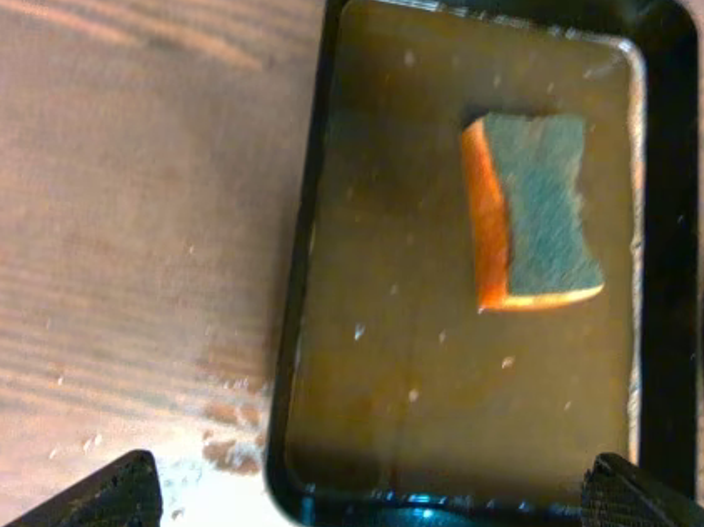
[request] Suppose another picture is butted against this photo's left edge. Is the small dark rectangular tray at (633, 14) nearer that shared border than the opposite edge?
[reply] no
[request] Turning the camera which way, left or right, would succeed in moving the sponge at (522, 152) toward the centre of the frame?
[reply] right
